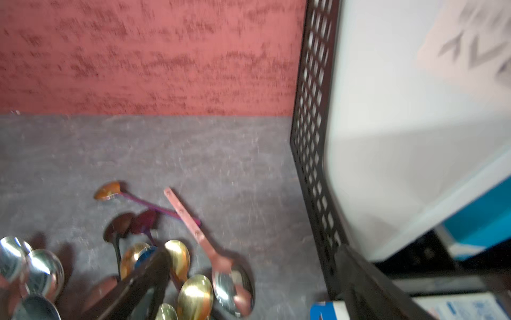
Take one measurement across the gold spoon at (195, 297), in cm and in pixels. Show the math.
True size ≈ 4.0 cm
Opposite edges: (177, 297), (213, 297)
Size in pixels = 213 - 177 = 36 px
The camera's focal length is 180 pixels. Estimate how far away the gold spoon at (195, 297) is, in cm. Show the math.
Distance from the camera = focal length · true size / size in pixels = 180 · 4.0 / 36 = 20.0 cm
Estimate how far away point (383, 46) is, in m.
0.128
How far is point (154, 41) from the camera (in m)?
0.369
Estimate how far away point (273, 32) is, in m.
0.337
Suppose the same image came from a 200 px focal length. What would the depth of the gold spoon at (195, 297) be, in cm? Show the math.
Distance from the camera = focal length · true size / size in pixels = 200 · 4.0 / 36 = 22.2 cm
